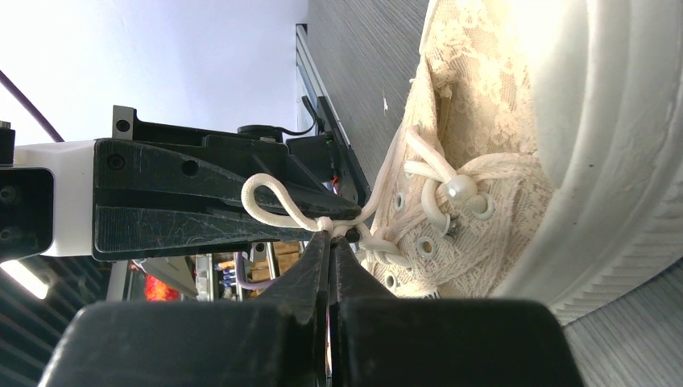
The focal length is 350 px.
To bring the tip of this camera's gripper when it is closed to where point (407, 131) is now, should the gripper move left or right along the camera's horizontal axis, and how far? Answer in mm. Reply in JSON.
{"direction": "right", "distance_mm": 31}

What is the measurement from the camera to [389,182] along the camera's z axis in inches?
6.45

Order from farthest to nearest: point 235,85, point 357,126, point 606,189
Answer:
point 235,85
point 357,126
point 606,189

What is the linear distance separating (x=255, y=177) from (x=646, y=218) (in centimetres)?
13.4

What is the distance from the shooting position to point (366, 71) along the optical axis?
32.8 centimetres

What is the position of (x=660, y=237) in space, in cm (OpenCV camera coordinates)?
(8.4, 1.0, 9.0)

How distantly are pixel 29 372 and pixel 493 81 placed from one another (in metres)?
4.228

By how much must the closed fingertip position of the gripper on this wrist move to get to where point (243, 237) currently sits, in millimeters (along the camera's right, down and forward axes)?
(-42, 1, 18)

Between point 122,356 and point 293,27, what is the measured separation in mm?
677

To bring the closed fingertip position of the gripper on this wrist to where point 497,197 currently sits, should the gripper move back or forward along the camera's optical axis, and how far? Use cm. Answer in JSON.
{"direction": "back", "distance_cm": 4.7}

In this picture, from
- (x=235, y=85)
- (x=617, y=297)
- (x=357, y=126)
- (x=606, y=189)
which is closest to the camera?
(x=606, y=189)

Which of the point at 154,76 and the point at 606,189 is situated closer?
the point at 606,189

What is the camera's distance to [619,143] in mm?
74

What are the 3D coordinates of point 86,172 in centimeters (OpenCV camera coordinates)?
(-11.7, -1.2, 16.2)

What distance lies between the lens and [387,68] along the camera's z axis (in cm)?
28.0

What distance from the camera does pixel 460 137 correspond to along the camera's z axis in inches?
5.36

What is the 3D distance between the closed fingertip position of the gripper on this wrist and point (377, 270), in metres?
0.030

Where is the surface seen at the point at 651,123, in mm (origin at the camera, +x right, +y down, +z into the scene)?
(64, -15, 71)

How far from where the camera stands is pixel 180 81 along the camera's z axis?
63.8cm

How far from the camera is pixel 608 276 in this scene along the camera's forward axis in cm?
10.4

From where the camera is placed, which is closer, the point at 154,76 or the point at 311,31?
the point at 311,31

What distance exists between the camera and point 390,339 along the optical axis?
3.3 cm

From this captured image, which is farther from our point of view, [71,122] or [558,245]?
[71,122]

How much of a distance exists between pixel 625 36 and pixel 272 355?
0.272ft

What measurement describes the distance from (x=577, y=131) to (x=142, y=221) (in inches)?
6.80

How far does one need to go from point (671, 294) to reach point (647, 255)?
1.9 cm

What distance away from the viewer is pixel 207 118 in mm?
709
